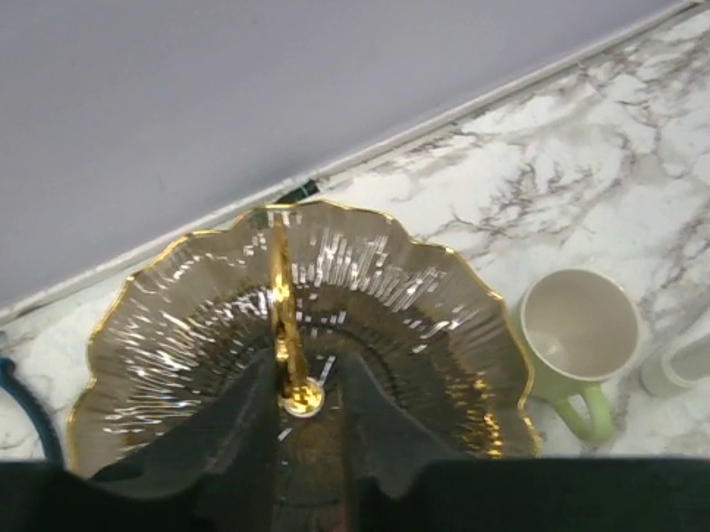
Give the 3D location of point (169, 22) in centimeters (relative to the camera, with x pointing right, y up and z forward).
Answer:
(-11.8, 15.5, 36.8)

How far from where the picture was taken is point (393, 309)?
23.1cm

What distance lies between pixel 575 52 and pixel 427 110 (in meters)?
0.184

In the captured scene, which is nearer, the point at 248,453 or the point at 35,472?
the point at 35,472

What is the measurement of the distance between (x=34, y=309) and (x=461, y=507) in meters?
0.544

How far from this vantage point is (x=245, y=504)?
0.098 meters

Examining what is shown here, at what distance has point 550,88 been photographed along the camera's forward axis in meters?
0.608

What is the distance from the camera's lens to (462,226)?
1.758 feet

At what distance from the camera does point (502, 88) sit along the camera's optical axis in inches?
23.89

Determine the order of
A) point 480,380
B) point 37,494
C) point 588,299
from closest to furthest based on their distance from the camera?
1. point 37,494
2. point 480,380
3. point 588,299

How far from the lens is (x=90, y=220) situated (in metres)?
0.467

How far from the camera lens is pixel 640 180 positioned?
0.559 m

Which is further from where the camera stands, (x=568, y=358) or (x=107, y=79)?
(x=568, y=358)

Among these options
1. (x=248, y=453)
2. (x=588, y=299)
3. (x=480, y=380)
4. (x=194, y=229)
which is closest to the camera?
(x=248, y=453)

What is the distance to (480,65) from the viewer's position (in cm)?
57.4

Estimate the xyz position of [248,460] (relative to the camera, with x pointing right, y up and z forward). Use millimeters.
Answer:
(-19, -34, 99)

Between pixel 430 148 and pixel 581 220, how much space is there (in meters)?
0.158

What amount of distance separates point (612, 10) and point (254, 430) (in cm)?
66.0

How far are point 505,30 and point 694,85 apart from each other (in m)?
0.222

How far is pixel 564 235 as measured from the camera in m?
0.533

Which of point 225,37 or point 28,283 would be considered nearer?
point 225,37

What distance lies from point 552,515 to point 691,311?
54.8 cm

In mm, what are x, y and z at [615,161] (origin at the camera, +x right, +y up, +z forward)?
(253, 101, 568)
